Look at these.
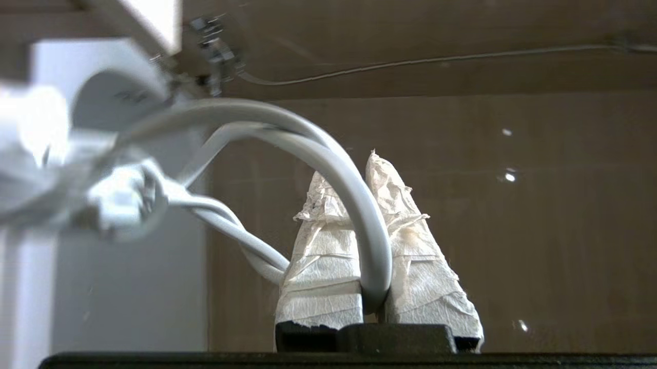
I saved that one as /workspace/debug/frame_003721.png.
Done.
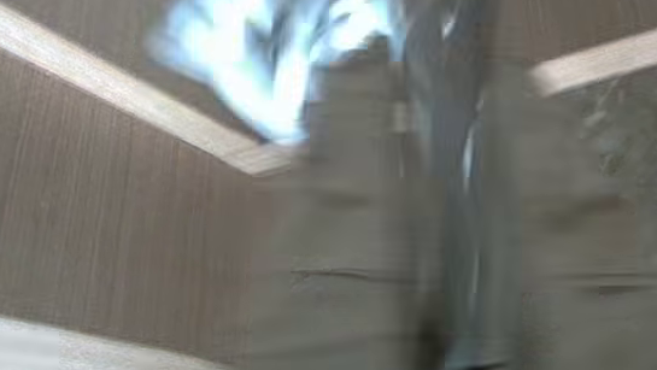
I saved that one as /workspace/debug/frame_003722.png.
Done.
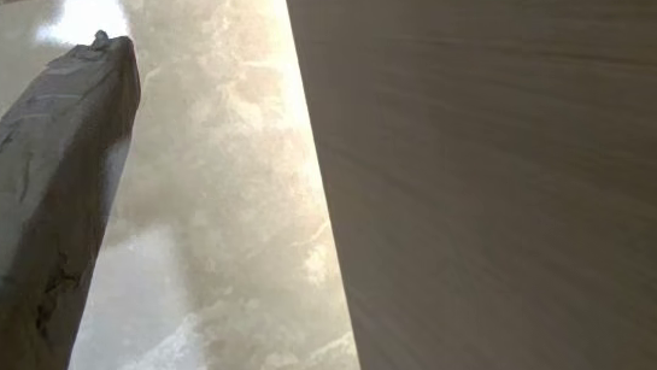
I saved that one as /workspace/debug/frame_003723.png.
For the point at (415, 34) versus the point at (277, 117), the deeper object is the point at (277, 117).
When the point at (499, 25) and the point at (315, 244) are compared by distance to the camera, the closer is the point at (499, 25).
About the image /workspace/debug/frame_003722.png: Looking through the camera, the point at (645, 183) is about 33 centimetres away.
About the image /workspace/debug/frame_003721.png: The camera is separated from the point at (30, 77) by 50 centimetres.
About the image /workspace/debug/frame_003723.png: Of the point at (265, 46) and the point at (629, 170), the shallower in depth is the point at (629, 170).
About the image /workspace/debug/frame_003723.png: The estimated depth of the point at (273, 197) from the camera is 57 centimetres.
